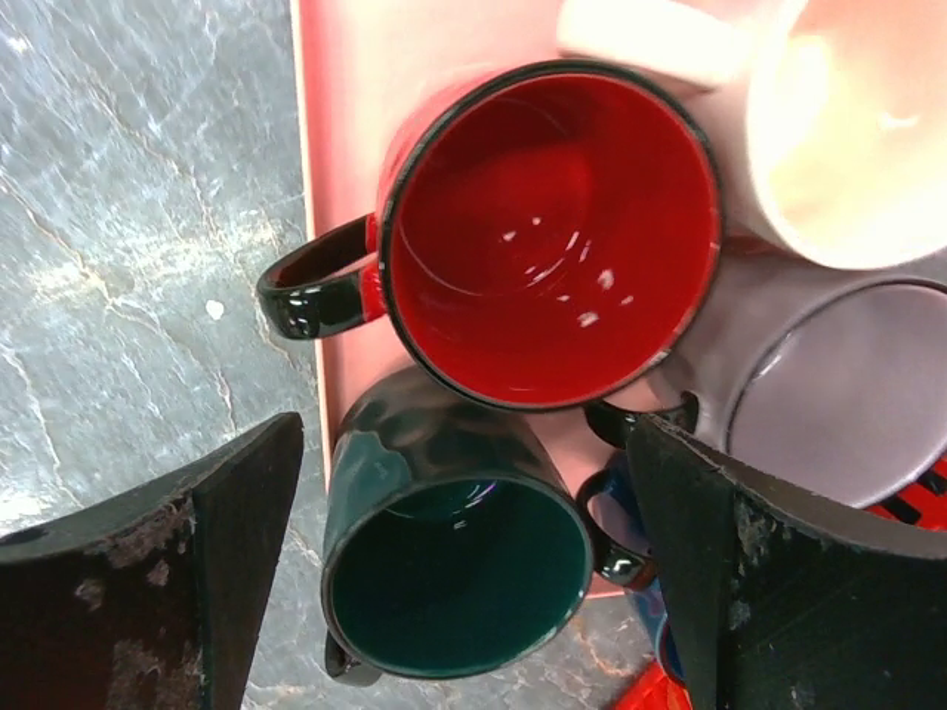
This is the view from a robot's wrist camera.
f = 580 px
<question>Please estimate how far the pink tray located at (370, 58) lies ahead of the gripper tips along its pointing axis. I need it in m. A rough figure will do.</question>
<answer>0.12m</answer>
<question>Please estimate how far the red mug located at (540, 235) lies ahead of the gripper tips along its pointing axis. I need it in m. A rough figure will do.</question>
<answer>0.09m</answer>
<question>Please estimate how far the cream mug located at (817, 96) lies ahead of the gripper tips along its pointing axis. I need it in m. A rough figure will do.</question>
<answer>0.11m</answer>
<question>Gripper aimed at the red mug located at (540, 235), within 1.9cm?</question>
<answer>No</answer>
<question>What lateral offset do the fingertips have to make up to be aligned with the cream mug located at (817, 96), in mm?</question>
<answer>Right by 121mm</answer>
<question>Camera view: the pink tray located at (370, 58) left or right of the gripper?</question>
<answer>Left</answer>
